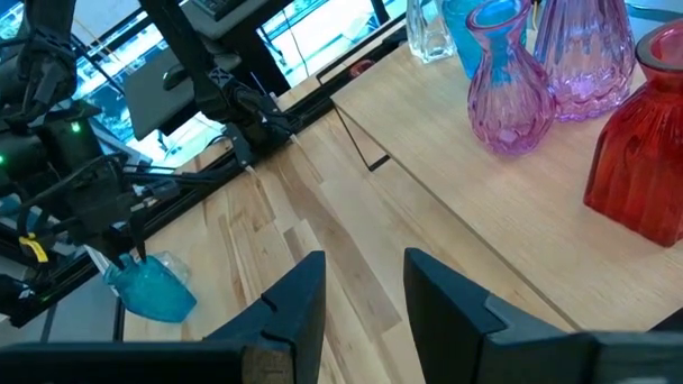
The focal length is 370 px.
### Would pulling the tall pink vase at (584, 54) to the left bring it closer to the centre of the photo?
yes

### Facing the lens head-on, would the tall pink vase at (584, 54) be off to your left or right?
left

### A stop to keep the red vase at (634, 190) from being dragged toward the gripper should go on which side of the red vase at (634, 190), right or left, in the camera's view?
left

